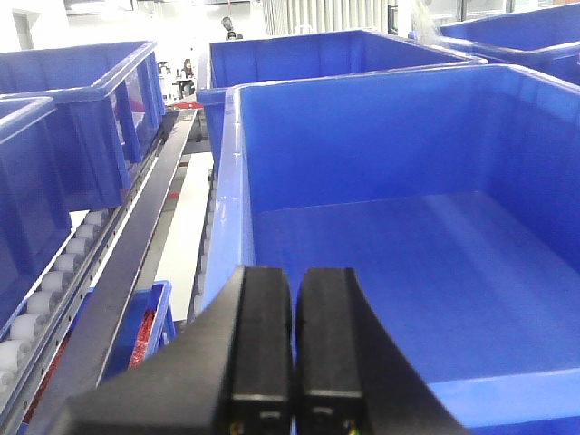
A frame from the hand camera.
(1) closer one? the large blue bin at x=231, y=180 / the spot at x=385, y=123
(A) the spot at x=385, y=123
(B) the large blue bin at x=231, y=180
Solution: (B) the large blue bin at x=231, y=180
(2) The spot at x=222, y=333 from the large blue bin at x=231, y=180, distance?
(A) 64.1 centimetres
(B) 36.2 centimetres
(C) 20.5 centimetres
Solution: (C) 20.5 centimetres
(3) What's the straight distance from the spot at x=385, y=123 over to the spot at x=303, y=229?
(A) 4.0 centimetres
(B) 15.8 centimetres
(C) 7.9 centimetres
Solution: (B) 15.8 centimetres
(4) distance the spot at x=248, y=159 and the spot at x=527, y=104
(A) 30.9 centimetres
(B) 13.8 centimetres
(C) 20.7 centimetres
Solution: (A) 30.9 centimetres
